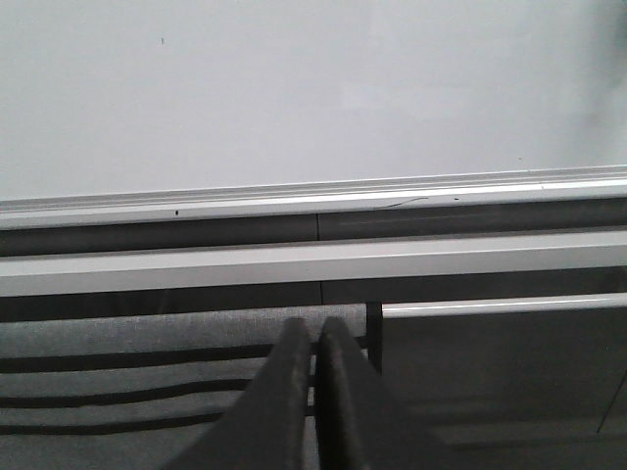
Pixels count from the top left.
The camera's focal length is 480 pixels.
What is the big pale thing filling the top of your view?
A plain, smooth whitish surface
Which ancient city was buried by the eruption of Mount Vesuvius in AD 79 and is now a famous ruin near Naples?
The city was Pompeii.
Let me know the depth of the point at [293, 88]. I need it in centimetres. Answer in JSON.
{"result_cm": 25}
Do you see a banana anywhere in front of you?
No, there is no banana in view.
Measure how far the point at [293, 88] and pixel [354, 399] are from each other. I need it in centimetres. Answer in JSON.
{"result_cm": 20}
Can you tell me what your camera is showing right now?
I see a plain whitish surface with pale horizontal rails beneath it, a grey striped area at the lower left, a darker grey panel at the lower right, and a blurry dark shape at the bottom centre.
Work out which of pixel [323, 48] and pixel [213, 437] is closer to the camera. Answer in JSON.
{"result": "pixel [213, 437]"}
Compare the depth of pixel [354, 399] and pixel [309, 175]. Which is farther? Answer in JSON.
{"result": "pixel [309, 175]"}
